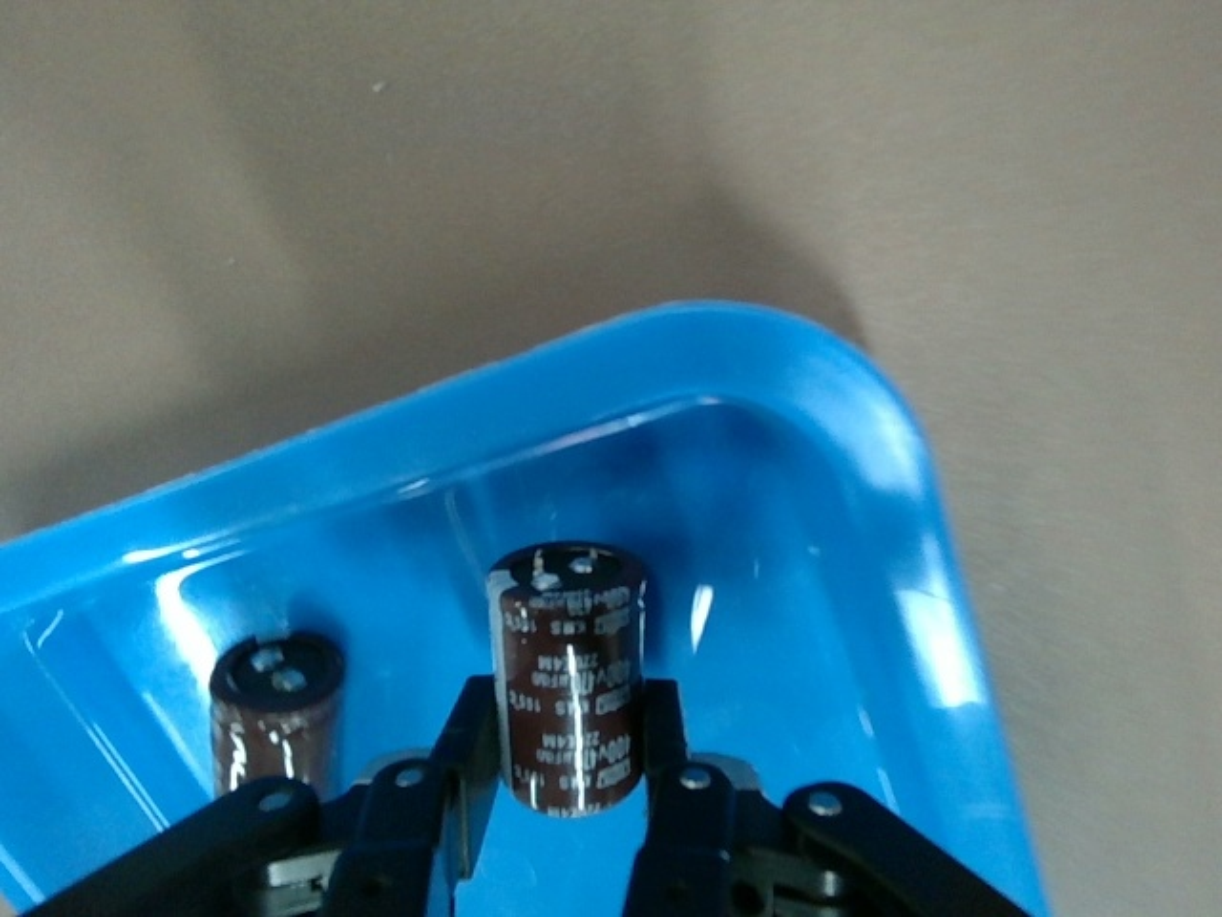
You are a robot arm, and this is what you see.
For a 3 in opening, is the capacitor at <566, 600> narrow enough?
Yes.
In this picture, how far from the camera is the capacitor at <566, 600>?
13.1 cm.
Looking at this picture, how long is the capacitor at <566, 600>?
5.2 cm.
